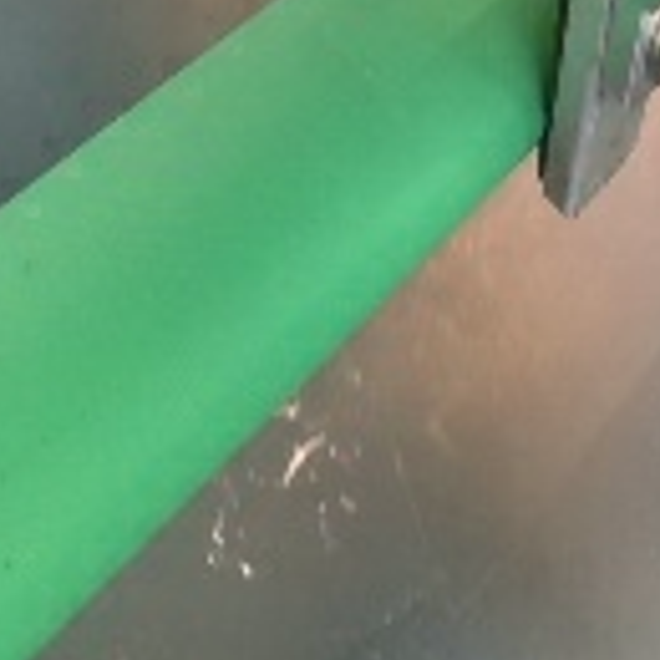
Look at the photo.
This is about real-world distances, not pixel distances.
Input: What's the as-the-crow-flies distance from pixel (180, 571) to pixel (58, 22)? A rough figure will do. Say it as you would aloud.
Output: Eleven centimetres
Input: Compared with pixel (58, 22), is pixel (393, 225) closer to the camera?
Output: Yes
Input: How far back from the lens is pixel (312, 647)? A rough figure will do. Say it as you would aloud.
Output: Twenty centimetres
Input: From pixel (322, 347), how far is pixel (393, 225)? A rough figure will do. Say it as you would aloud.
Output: Two centimetres
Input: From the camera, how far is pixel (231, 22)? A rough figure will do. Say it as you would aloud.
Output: Twenty-three centimetres
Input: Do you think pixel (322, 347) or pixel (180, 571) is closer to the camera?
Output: Pixel (322, 347)
